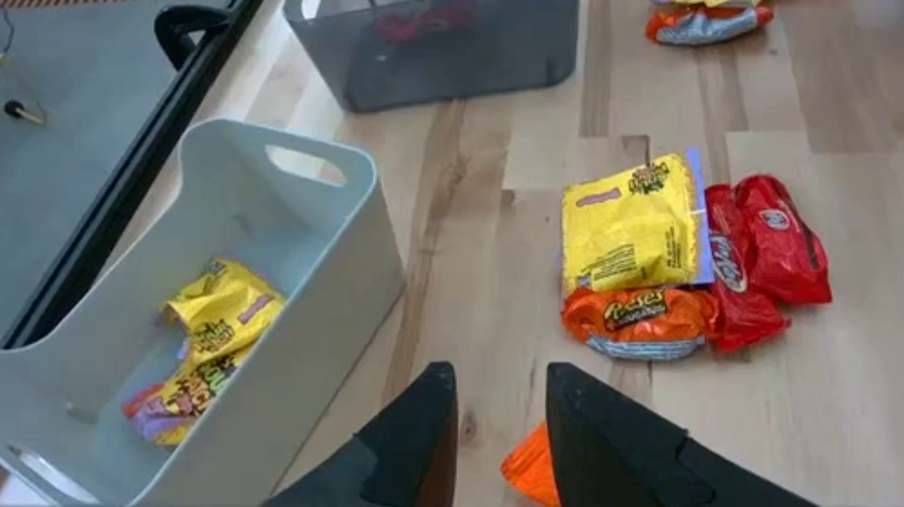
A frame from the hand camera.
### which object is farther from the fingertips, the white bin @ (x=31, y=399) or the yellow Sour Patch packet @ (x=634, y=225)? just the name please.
The white bin

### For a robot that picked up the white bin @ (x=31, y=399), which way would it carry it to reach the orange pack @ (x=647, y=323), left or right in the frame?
Right

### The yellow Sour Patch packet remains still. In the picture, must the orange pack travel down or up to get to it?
Up

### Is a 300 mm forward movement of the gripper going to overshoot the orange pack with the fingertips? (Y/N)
Y

